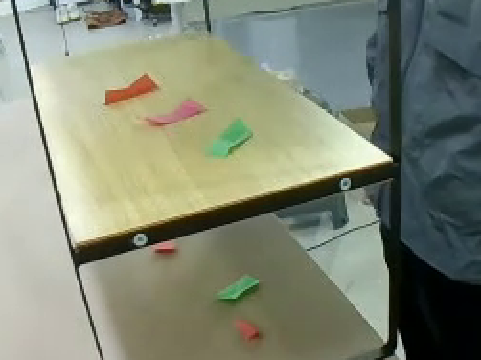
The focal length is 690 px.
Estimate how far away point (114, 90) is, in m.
0.576
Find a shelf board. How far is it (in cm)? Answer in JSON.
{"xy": [133, 179], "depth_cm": 43.5}
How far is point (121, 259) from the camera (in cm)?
65.1
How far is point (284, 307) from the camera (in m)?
0.576
